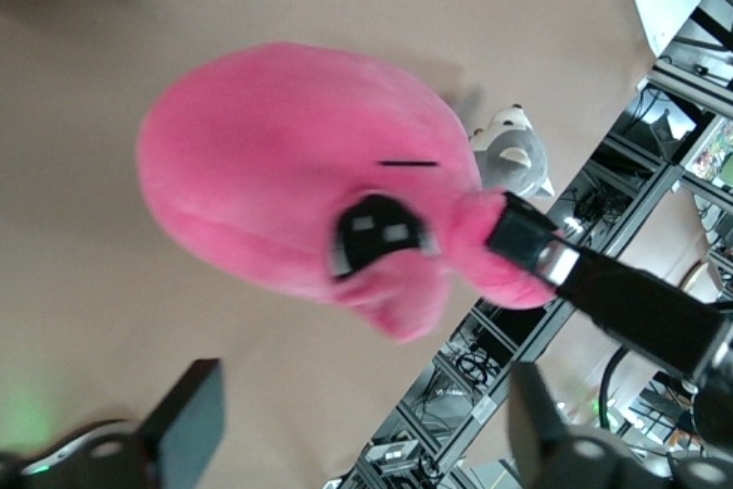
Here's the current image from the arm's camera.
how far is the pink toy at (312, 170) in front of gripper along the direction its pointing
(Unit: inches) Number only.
5
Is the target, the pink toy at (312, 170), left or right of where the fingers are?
left
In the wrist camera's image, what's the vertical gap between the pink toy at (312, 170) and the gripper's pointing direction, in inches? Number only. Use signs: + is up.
2
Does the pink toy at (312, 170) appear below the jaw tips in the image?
no
